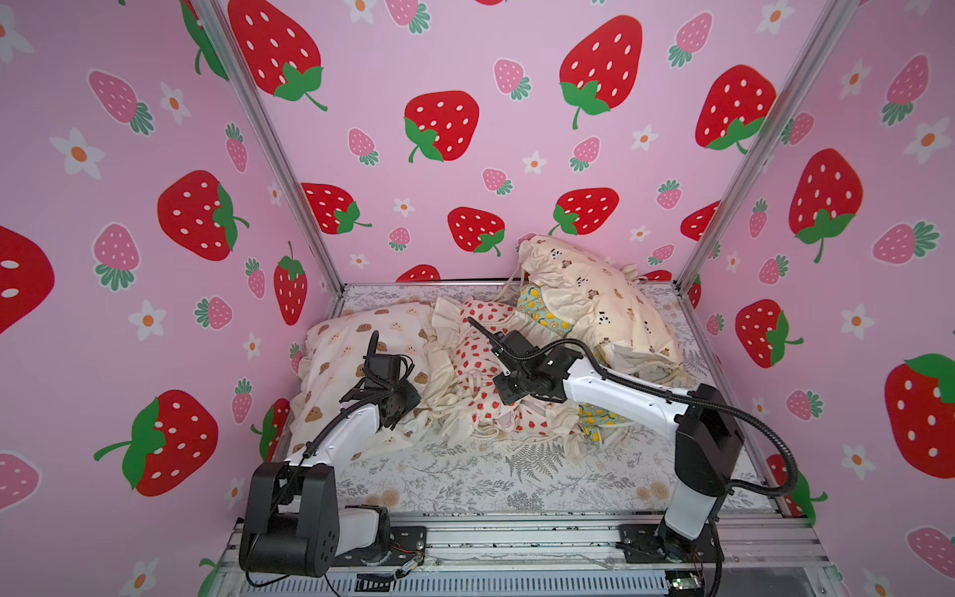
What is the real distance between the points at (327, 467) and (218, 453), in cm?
45.2
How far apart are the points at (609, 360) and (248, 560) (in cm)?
72.1
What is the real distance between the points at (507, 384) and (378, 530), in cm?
35.9
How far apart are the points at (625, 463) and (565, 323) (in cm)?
36.3
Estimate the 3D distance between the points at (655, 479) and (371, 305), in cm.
94.5
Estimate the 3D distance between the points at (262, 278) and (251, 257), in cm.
6.2
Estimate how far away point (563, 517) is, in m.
0.823
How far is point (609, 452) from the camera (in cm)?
88.4
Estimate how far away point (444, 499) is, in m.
0.821
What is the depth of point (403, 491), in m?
0.831
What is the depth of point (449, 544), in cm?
77.0
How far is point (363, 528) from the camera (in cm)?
61.0
